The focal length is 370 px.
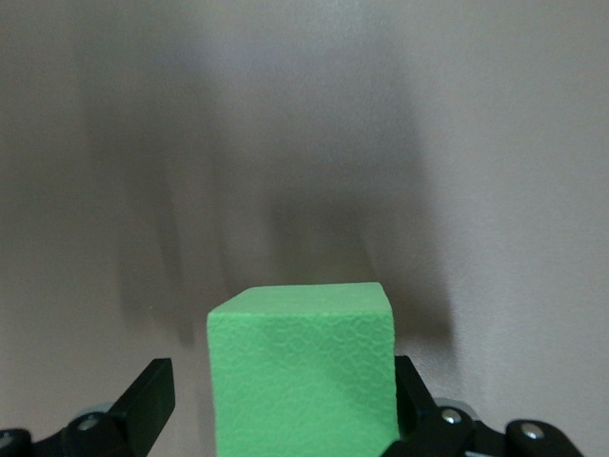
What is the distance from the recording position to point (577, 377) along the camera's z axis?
0.153 metres

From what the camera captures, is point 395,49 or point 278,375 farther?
point 395,49

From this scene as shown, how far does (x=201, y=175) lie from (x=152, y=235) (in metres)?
0.038

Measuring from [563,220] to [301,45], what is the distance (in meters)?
0.138

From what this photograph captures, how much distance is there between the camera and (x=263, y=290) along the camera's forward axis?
0.158 metres

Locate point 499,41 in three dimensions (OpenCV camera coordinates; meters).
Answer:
(0.083, -0.081, 0.157)

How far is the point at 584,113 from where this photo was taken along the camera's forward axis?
15.2 cm

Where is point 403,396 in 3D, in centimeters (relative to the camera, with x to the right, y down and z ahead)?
(3.3, 5.6, 12.4)

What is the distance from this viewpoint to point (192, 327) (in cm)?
17.5

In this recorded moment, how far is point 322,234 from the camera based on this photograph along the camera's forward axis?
167mm

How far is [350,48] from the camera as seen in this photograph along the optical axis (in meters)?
0.165

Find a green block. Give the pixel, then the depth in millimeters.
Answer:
(303,375), 109 millimeters

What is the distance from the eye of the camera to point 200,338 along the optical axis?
174 millimetres

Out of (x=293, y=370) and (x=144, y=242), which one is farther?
(x=144, y=242)

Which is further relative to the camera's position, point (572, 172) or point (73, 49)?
point (73, 49)

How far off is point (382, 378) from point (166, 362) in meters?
0.086

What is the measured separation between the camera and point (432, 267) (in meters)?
0.160

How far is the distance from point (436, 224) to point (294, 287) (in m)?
0.068
